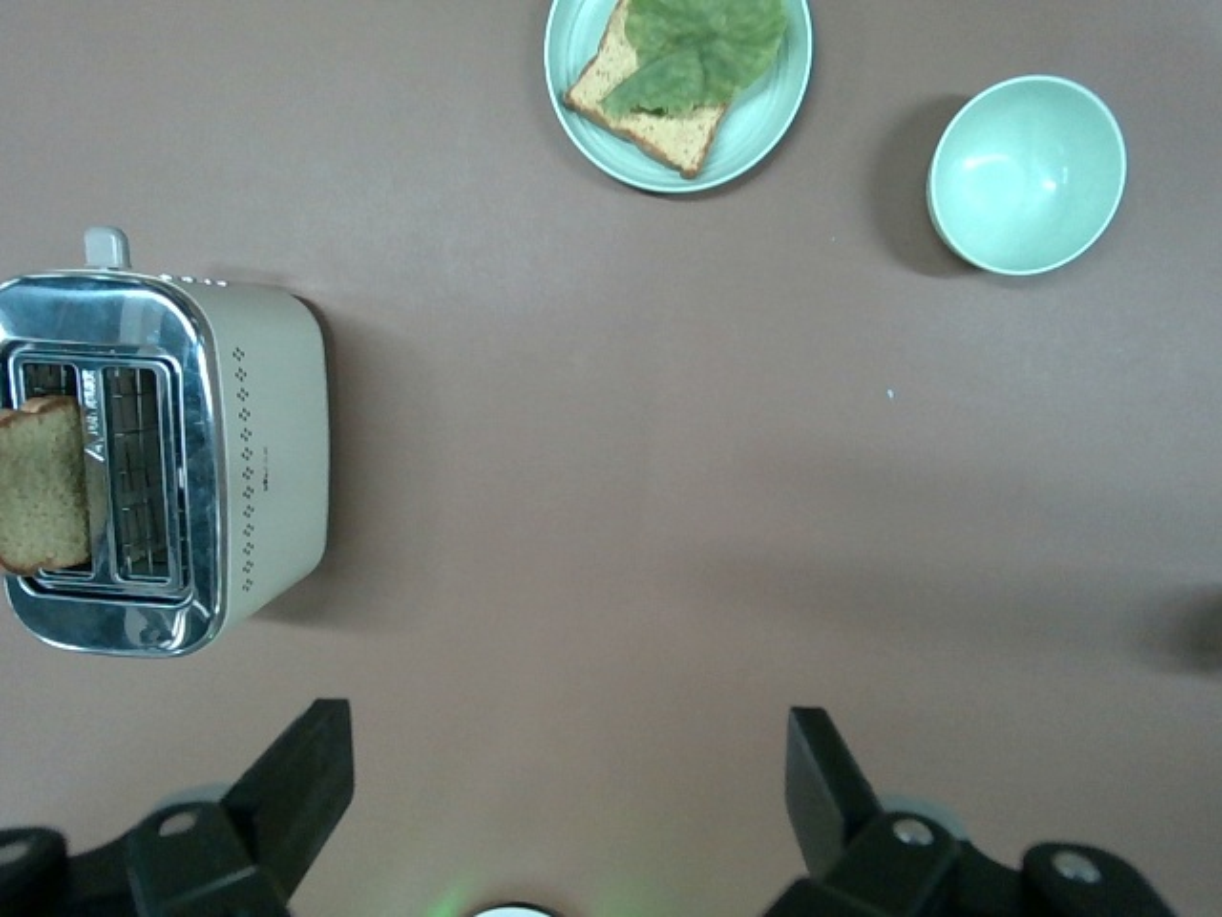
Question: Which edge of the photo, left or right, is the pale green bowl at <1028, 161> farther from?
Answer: left

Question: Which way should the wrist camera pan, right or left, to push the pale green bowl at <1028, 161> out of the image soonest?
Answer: left

